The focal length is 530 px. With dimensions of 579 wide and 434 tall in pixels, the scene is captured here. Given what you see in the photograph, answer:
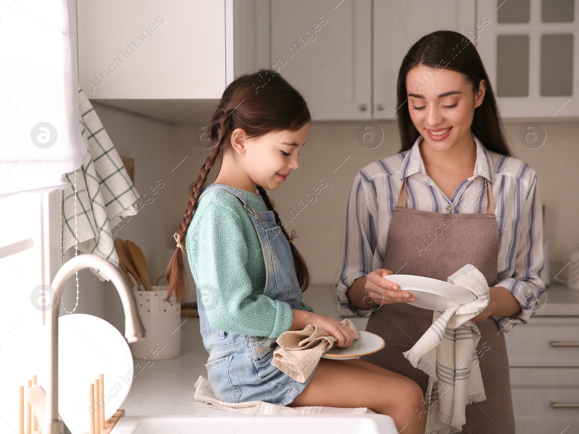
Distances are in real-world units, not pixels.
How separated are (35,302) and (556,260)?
2198 mm

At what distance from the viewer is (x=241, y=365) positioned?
0.88 m

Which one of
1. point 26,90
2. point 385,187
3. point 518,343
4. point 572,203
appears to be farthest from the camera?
point 572,203

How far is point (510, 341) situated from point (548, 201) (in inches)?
29.4

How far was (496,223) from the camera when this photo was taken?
1195 millimetres

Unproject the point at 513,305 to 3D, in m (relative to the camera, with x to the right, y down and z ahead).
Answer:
(0.49, 0.19, 1.17)

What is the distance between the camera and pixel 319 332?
84 centimetres

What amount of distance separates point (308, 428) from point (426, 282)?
1.08ft

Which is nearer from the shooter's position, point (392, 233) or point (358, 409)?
point (358, 409)

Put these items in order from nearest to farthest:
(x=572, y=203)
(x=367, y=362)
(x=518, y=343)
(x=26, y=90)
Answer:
(x=26, y=90) → (x=367, y=362) → (x=518, y=343) → (x=572, y=203)

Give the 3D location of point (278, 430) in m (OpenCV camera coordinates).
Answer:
(-0.02, 0.35, 0.87)

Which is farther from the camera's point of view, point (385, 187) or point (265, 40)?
point (265, 40)

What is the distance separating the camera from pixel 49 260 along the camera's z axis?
40.4 inches

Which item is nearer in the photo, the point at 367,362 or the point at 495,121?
the point at 367,362

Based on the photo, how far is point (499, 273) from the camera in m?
1.25

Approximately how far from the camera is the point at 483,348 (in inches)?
47.2

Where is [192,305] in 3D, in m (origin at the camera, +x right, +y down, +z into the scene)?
(-0.34, 0.31, 1.85)

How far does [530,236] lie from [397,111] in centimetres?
43

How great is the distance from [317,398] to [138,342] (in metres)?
0.64

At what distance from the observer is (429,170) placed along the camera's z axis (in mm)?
1278

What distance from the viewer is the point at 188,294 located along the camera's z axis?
1865 millimetres

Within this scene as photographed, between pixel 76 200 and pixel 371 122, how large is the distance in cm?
154

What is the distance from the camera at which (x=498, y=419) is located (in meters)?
1.19
